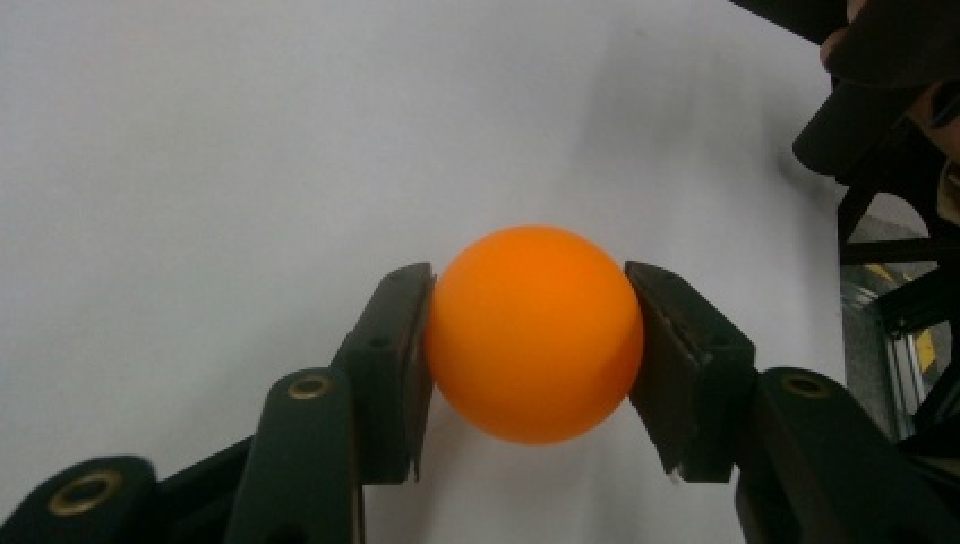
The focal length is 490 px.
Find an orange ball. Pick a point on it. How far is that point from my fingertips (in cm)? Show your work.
Where the fingertips would meet: pixel (522, 304), depth ~ 11.4 cm
Orange ball: pixel (535, 325), depth ~ 6.6 cm
Ahead = object depth - fingertip depth = 6.6 - 11.4 = -4.8 cm
Right of the fingertips ~ -0.2 cm
Down from the fingertips ~ 0.0 cm
Straight-line distance = sqrt(ahead**2 + right**2 + down**2) = sqrt((-4.8)**2 + (-0.2)**2 + 0.0**2) = 4.8 cm
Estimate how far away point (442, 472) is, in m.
0.119
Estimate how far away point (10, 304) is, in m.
0.114
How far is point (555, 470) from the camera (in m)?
0.126
